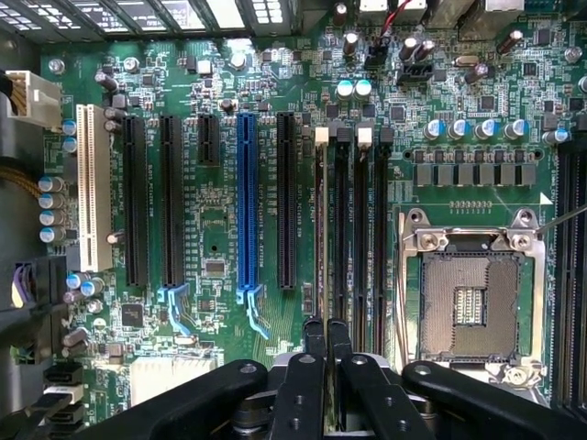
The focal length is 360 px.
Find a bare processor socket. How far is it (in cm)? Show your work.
Pixel: (472, 303)
Edge pixels: (470, 359), (472, 253)
Span in pixels = √((472 - 470)² + (359 - 253)²) = 106 px
True span ≈ 5.6 cm
Distance = focal length × true span / span in pixels = 360 × 5.6 / 106 = 19.0 cm
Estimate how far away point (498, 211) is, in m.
0.186
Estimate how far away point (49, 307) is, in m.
0.182
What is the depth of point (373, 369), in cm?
10.2
